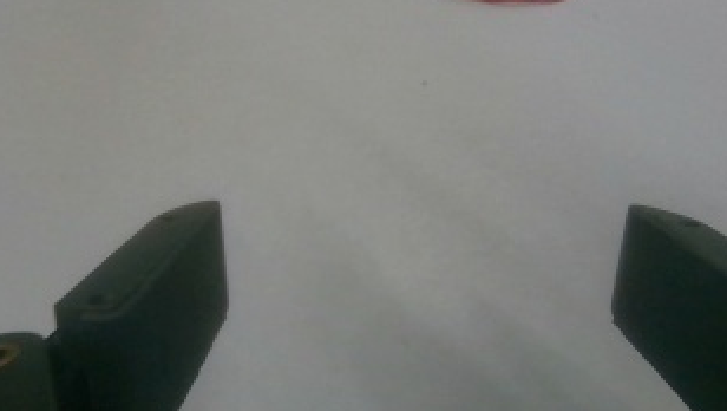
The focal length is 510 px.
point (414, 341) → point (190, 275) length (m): 0.07
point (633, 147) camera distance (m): 0.16
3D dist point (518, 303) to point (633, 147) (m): 0.07
